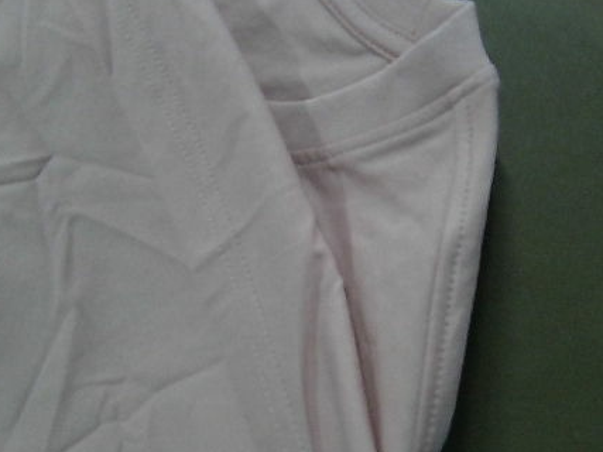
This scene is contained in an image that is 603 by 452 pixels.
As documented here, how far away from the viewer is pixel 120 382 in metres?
0.230

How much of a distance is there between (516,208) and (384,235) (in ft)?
0.138

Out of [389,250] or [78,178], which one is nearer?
[389,250]

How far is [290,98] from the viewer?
21.3cm

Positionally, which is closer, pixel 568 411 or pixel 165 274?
pixel 568 411

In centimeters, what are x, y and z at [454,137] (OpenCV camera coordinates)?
(4.6, -2.6, 19.5)

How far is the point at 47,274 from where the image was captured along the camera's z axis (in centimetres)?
23.9

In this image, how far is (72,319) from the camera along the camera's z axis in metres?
0.235

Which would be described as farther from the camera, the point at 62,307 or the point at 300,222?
the point at 62,307

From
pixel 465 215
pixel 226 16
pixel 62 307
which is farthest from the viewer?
pixel 62 307

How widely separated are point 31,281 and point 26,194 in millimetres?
32

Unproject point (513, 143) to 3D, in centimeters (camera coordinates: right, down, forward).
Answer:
(6.5, -2.6, 20.0)

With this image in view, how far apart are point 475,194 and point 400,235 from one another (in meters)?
0.025

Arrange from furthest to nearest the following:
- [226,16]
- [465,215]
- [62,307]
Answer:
[62,307] > [226,16] > [465,215]

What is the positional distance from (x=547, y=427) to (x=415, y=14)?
0.135m

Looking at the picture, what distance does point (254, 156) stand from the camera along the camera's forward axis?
0.681 feet

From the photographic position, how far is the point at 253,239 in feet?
0.682

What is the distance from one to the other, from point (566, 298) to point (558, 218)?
0.082 feet

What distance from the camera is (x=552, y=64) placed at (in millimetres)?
197

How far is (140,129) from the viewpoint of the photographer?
0.748 feet

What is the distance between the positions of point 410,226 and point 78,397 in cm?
13.3

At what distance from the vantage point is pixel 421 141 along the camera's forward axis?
0.651 feet

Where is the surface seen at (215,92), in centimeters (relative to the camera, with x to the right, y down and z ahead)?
(-2.8, -4.3, 21.3)
